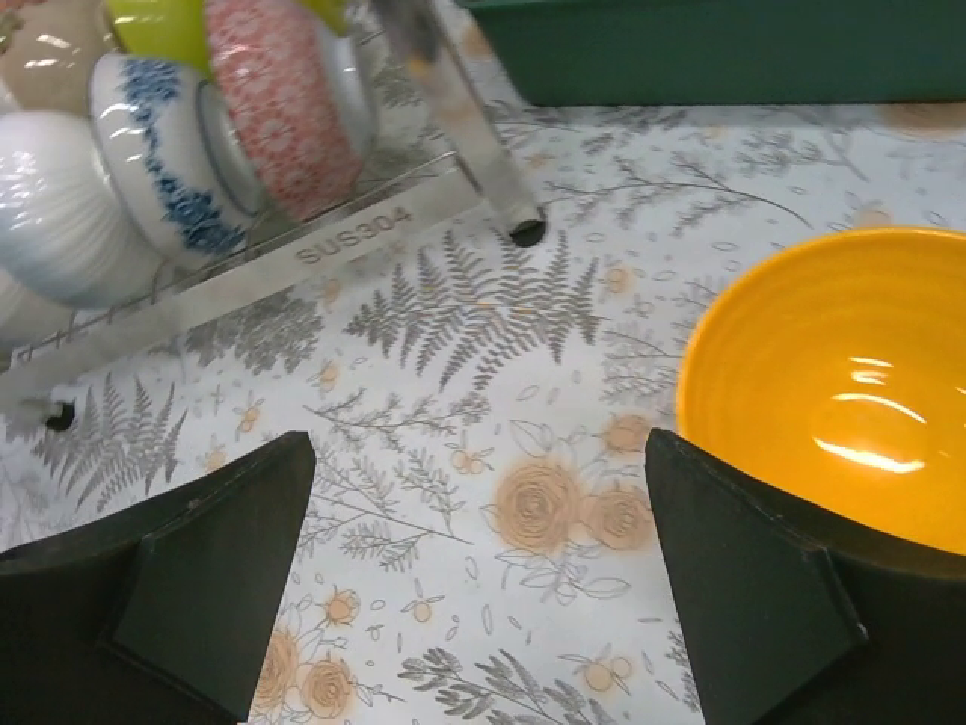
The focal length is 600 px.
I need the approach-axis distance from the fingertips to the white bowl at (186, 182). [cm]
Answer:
About 18.2 cm along the axis.
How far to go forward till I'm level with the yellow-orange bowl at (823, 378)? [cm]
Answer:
It's 6.5 cm.
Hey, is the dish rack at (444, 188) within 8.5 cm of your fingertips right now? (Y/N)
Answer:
N
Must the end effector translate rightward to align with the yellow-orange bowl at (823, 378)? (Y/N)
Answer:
Y
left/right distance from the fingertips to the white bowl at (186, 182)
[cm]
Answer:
Best guess: 15.0 cm to the left.
